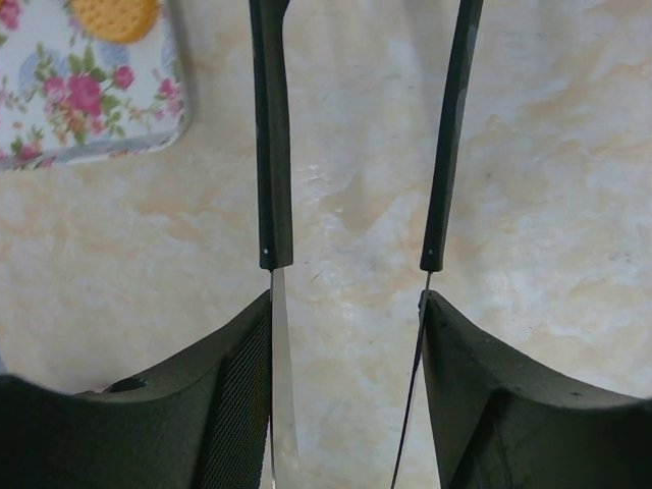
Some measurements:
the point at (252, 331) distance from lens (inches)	4.2
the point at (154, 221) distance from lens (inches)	11.1
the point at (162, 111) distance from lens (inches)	10.0
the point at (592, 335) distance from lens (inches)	8.5
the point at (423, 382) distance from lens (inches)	10.1
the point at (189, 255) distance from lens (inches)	11.1
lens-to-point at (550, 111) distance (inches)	7.6
